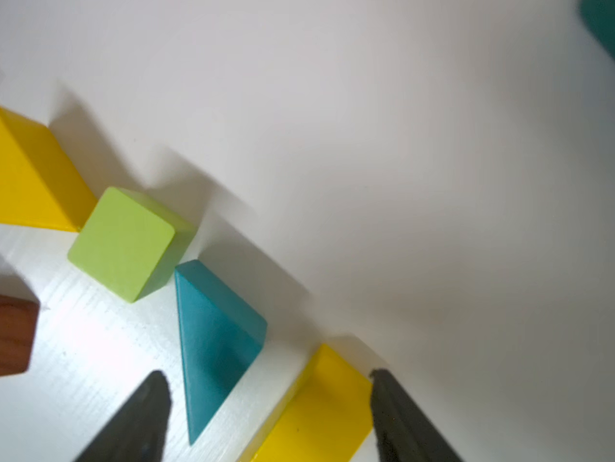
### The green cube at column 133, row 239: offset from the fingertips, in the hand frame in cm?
Left 4.9 cm, then up 2.5 cm, then forward 3.7 cm

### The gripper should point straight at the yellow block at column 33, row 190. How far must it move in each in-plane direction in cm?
Left 8.8 cm, then up 3.8 cm

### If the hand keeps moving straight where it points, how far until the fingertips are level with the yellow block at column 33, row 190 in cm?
4.8 cm

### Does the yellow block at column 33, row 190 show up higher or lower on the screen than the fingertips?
Higher

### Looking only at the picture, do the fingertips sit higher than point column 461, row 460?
Yes

